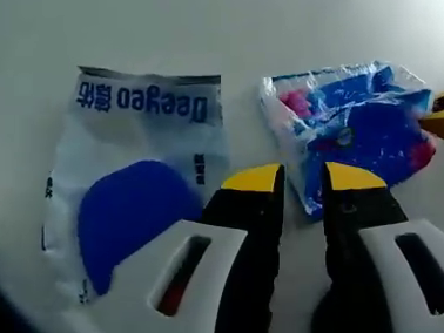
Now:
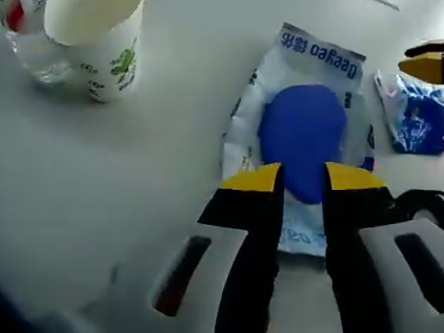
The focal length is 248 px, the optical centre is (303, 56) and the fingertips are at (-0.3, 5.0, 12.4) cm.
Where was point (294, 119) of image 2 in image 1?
[117, 224]
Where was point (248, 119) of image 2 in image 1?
[63, 245]
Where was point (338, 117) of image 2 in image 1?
[189, 201]
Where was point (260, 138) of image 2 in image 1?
[84, 262]
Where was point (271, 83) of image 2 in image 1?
[77, 181]
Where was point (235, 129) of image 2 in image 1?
[56, 262]
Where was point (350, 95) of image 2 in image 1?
[202, 159]
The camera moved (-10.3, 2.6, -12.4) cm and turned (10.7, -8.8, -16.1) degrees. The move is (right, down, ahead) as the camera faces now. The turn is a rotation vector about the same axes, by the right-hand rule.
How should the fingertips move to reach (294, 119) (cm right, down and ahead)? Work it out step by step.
Same point in image 1: (117, 224)
Lens distortion: too large to triangulate
Depth by eye ≈ 19.7 cm
Right of the camera = (x - centre x) · depth / focal length = (294 - 303) · 19.7 / 248 = -0.7 cm
Down from the camera = (y - centre y) · depth / focal length = (119 - 56) · 19.7 / 248 = 5.0 cm
From the fingertips = (right, down, depth) - fingertips = (-0.7, 5.0, 19.7) - (-0.3, 5.0, 12.4) = (-0.4, 0.0, 7.3) cm
Would the fingertips close on that exact spot? no
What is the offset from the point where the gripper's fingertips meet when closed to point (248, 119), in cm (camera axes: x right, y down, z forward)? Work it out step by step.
Same point in image 1: (63, 245)
Lens distortion: too large to triangulate
Depth by eye ≈ 17.8 cm
Right of the camera ≈ -4.1 cm
Down from the camera ≈ 4.7 cm
From the fingertips = (right, down, depth) - fingertips = (-4.1, 4.7, 17.8) - (-0.3, 5.0, 12.4) = (-3.8, -0.3, 5.4) cm
Would the fingertips close on that exact spot? no
